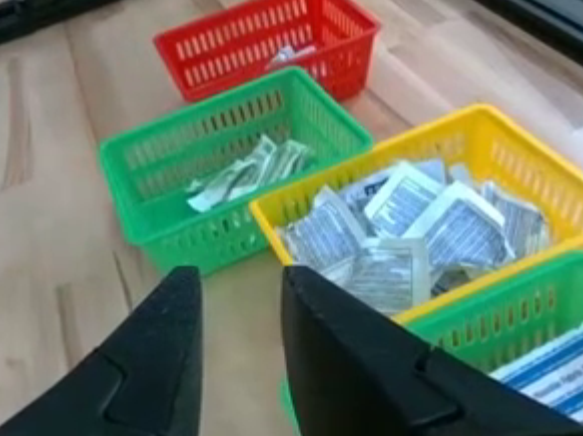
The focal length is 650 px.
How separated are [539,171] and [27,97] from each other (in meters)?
0.451

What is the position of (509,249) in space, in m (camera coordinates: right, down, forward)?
(0.101, 0.014, 0.326)

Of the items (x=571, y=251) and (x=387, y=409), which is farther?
(x=571, y=251)

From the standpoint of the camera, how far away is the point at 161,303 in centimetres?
9.1

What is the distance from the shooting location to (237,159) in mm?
459

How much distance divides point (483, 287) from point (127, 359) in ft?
0.786

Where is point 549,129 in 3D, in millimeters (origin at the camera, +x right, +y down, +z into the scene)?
(163, -58, 443)

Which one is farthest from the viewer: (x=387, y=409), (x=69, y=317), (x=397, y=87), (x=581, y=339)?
(x=397, y=87)

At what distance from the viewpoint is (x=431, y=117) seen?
1.545 ft

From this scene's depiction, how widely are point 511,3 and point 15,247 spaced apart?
0.425m

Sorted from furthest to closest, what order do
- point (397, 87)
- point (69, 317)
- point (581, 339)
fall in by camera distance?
1. point (397, 87)
2. point (69, 317)
3. point (581, 339)

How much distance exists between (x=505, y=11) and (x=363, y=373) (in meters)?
0.523

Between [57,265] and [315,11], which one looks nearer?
[57,265]

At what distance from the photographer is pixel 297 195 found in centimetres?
35.3

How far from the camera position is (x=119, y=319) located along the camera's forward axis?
383mm

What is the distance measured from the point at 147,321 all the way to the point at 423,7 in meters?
0.546

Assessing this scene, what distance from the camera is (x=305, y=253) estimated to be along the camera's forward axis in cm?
33.0

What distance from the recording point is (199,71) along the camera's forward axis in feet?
1.742

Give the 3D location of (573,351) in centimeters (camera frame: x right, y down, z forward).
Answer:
(11.6, 5.5, 29.4)

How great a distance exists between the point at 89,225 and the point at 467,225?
0.255 meters

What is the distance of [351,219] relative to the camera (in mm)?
332

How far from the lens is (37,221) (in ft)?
1.498

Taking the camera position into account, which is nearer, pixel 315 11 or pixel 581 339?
pixel 581 339
